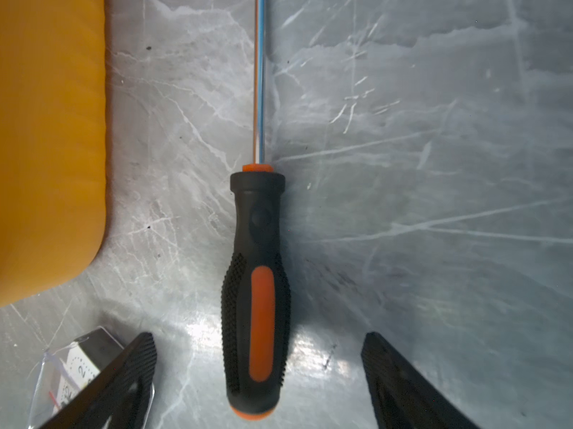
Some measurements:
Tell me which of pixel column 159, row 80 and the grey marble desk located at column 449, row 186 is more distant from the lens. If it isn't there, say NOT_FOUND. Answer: Looks like pixel column 159, row 80.
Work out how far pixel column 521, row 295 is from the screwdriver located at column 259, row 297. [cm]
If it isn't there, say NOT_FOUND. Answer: My estimate is 10.2 centimeters.
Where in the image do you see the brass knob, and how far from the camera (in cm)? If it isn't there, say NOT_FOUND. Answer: NOT_FOUND
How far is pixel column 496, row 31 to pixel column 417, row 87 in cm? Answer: The distance is about 3.2 centimeters.
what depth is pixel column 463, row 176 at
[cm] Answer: Looks like 10.6 centimeters.
